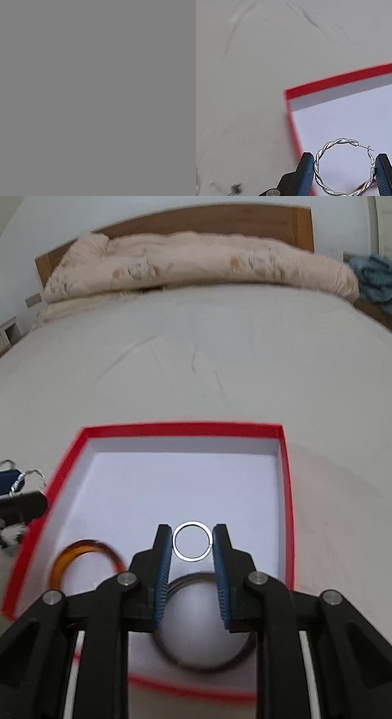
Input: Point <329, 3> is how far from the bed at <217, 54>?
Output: 27.6 centimetres
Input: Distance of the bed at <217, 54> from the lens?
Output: 33.2 centimetres
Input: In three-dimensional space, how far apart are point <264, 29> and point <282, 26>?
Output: 3.7 centimetres
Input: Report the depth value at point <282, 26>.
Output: 35.8 centimetres
